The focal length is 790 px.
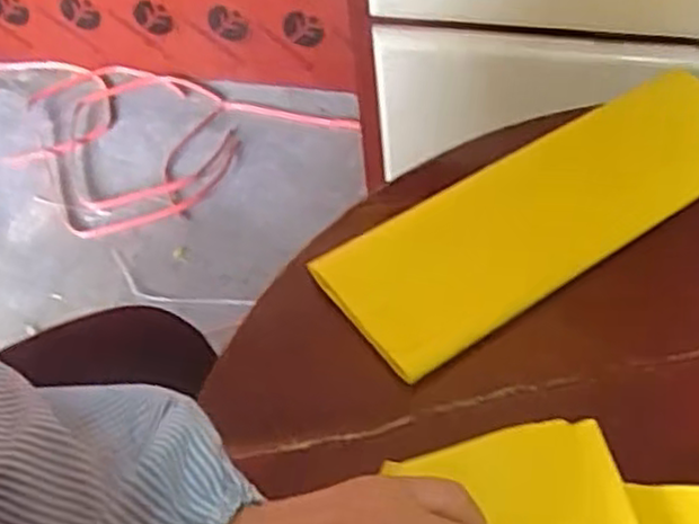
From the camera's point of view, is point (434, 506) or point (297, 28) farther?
point (297, 28)

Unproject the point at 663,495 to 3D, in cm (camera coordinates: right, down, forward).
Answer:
(15.8, 11.8, 39.0)

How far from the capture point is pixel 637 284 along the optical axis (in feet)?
1.640

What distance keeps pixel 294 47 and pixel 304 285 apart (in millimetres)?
949

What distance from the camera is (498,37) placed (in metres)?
0.702

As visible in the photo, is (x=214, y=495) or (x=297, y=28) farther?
(x=297, y=28)

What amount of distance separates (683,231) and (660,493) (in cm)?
20.8

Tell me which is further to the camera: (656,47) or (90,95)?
(90,95)

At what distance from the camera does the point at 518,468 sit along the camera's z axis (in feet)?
1.255

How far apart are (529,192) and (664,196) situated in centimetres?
9.5

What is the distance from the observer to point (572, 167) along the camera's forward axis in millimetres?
554

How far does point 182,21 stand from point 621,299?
111.4 centimetres

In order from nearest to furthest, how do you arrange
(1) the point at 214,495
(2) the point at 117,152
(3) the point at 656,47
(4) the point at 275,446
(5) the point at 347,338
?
(1) the point at 214,495 → (4) the point at 275,446 → (5) the point at 347,338 → (3) the point at 656,47 → (2) the point at 117,152

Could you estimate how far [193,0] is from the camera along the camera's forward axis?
1367 mm

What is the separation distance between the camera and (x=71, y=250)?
124.9 centimetres

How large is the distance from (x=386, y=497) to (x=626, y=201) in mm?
294

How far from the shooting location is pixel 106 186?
4.494ft

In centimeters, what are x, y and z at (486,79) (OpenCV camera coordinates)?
(12.5, -16.7, 71.4)

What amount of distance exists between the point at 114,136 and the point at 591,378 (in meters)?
1.142

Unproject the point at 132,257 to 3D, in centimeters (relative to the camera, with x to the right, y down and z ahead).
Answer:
(-32.3, -0.7, 123.0)

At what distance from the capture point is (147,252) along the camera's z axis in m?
1.230

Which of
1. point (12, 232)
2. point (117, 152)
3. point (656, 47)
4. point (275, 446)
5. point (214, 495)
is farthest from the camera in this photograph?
point (117, 152)

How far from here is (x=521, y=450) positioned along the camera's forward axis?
1.278 feet
